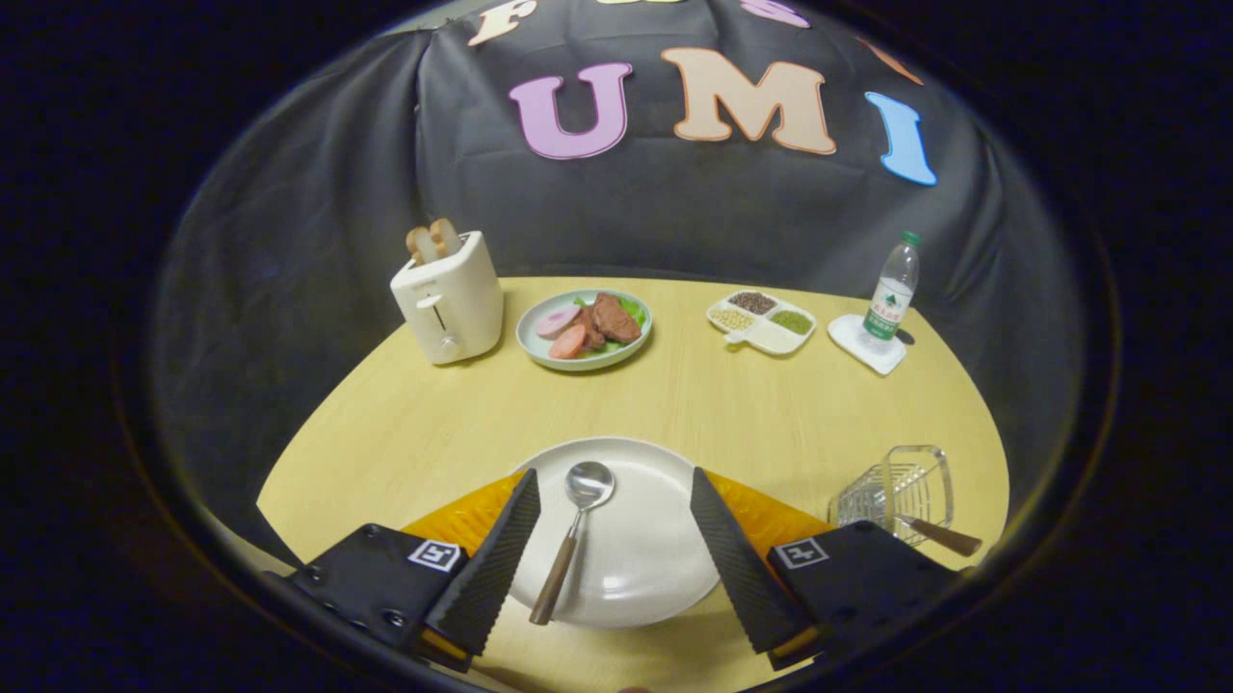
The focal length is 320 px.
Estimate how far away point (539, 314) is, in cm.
53.8
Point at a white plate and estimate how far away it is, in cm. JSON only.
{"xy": [601, 362], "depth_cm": 41.0}
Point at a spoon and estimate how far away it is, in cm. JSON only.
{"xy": [589, 479], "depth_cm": 27.7}
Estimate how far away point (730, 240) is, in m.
0.607
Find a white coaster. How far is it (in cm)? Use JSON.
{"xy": [845, 328], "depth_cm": 44.8}
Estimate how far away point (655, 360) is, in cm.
43.8
